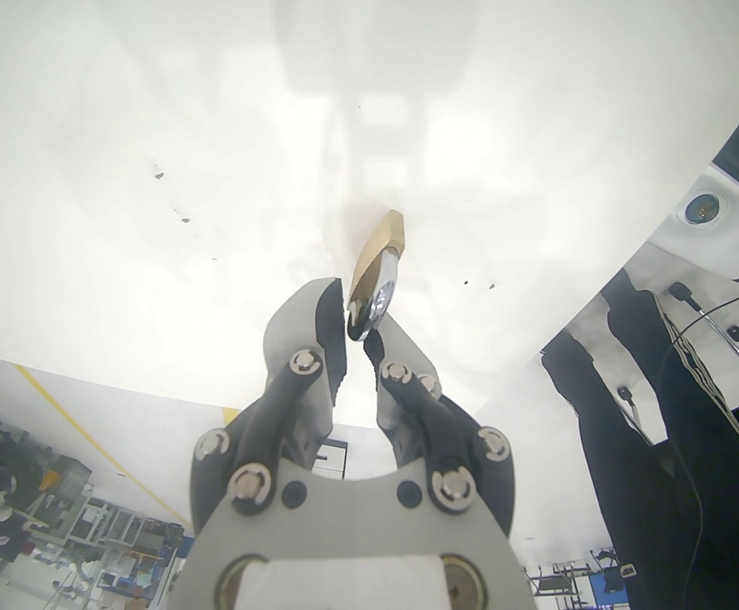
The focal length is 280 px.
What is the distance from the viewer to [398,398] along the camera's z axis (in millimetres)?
76

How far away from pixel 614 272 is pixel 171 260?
0.268 metres

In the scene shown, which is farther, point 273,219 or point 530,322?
point 530,322

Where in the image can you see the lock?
(377, 254)

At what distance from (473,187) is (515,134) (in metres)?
0.026

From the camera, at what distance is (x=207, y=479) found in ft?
0.217

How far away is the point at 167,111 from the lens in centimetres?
11.1

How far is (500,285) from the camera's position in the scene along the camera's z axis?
16.8cm

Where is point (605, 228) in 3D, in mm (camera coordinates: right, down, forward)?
(132, -40, 140)

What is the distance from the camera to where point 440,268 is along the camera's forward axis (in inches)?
6.36

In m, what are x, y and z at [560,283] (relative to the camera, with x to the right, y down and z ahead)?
(0.124, -0.013, 0.165)

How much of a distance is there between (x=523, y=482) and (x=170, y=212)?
2846 millimetres

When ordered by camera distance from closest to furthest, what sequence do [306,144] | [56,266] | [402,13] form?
[402,13]
[306,144]
[56,266]

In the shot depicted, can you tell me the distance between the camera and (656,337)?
684 mm

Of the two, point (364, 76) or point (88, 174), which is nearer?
point (364, 76)

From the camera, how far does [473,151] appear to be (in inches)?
4.68

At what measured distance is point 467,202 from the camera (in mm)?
134

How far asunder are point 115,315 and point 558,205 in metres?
0.295
